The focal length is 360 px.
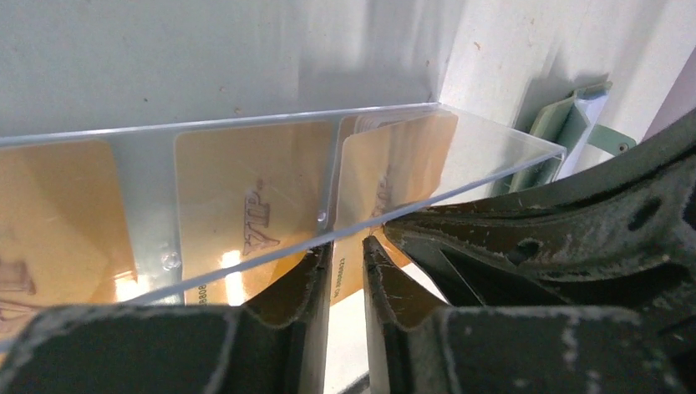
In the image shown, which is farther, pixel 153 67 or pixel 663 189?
pixel 153 67

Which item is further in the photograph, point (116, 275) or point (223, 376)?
point (116, 275)

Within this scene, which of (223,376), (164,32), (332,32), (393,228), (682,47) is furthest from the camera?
(682,47)

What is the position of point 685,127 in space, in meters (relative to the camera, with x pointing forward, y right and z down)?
(0.075, 0.072, -0.015)

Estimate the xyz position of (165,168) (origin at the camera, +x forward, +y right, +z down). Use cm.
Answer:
(10.4, -5.2, -0.8)

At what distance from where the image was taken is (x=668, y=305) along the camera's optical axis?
62 millimetres

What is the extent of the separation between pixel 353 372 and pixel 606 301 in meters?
0.221

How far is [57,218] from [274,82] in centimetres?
6.9

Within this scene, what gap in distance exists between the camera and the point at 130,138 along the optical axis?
9.5 centimetres

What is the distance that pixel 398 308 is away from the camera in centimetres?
7.4

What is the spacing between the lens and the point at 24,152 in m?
0.081

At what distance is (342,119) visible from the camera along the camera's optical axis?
0.449ft

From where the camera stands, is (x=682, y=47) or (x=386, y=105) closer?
(x=386, y=105)

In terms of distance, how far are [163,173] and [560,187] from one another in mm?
117

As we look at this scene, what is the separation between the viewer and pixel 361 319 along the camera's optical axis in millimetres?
230

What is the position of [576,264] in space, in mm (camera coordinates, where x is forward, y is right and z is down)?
(76, 49, 14)

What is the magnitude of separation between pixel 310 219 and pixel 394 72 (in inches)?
2.71

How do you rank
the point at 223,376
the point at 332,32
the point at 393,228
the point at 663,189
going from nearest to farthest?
the point at 223,376
the point at 663,189
the point at 332,32
the point at 393,228

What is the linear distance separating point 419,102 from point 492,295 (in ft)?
0.295

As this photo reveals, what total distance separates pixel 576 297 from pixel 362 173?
8.4cm

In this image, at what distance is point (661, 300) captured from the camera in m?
0.063

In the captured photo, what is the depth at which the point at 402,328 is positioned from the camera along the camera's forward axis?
0.141 ft

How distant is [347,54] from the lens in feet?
0.416
